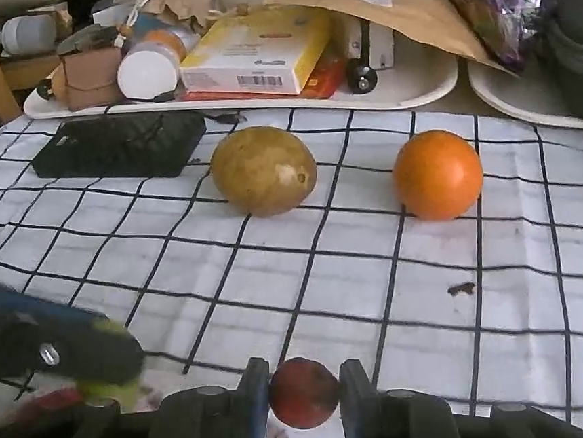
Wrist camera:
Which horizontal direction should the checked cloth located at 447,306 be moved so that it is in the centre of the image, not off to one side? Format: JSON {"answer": "left"}
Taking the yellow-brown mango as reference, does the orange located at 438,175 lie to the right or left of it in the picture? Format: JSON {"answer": "right"}
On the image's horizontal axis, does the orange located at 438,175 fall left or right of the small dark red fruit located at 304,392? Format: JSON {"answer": "right"}
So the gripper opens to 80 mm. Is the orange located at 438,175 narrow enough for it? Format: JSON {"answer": true}
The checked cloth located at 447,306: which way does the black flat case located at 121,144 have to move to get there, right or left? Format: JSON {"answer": "right"}
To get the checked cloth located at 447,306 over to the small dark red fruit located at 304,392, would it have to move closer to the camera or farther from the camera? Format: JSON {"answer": "closer"}
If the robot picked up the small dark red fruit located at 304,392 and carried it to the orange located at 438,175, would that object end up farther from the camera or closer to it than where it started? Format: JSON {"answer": "farther"}
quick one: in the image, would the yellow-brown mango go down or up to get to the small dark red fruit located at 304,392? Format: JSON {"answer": "down"}
